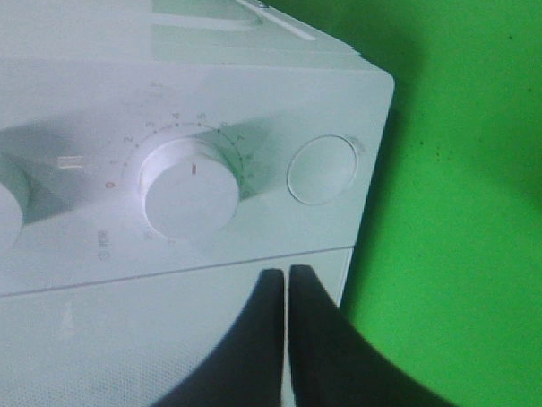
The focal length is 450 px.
Which one is closer to the lens, the spot at (514, 36) or the spot at (395, 300), in this image?

the spot at (514, 36)

Which is nearer to us in this shot, the spot at (39, 43) or the spot at (363, 238)?

the spot at (39, 43)

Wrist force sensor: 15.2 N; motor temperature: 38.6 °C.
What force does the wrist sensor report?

15.2 N

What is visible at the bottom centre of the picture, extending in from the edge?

The black gripper

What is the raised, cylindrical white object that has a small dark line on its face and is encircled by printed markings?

A control knob

Range to the round button at (322, 169) (inches)? Round it.

8 inches

Distance of the spot at (117, 50) from the lens (inches)? Round it.

6 inches

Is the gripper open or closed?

Closed

